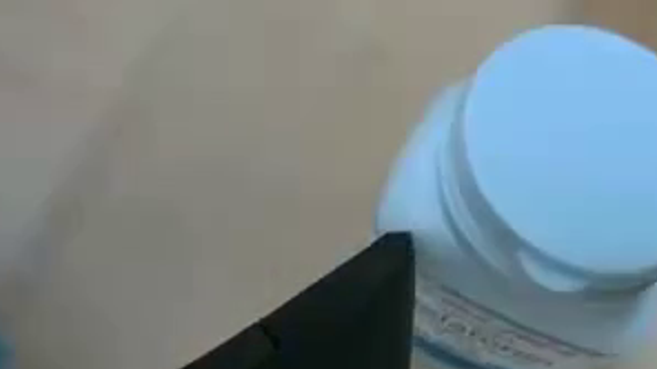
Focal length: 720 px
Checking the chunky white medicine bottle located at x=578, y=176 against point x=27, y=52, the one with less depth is the chunky white medicine bottle located at x=578, y=176.
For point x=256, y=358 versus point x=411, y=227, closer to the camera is point x=256, y=358.
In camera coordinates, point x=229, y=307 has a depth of 6 inches.
